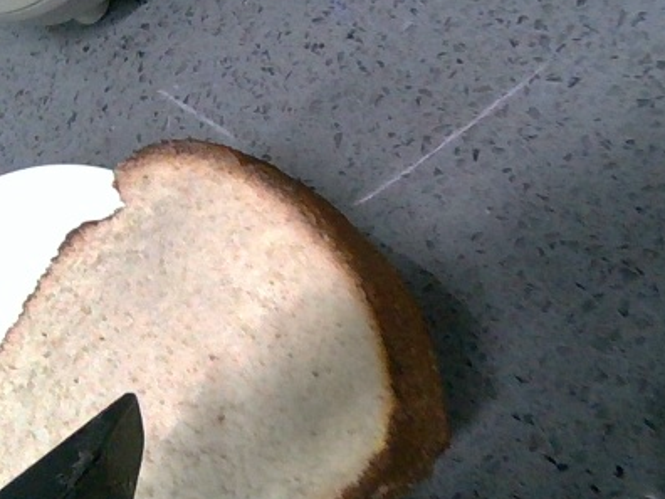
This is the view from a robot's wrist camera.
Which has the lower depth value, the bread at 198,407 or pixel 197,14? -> bread at 198,407
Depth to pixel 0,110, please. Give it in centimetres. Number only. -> 22.6
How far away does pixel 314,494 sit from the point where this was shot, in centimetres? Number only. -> 10.3
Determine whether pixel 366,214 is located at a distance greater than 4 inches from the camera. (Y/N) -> Y
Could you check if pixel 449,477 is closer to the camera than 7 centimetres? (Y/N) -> N
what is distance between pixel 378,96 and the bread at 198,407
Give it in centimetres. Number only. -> 8.3
